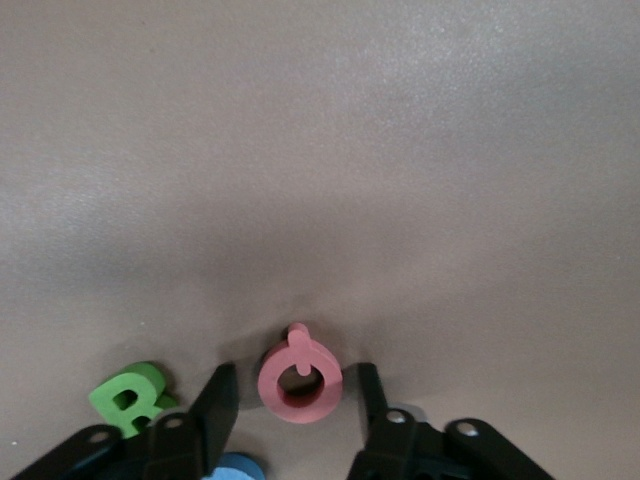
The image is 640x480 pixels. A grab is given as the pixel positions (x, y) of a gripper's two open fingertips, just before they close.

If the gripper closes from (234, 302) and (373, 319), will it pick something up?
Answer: No

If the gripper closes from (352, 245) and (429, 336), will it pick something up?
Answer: No

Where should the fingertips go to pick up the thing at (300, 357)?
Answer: [[232, 369], [366, 379]]

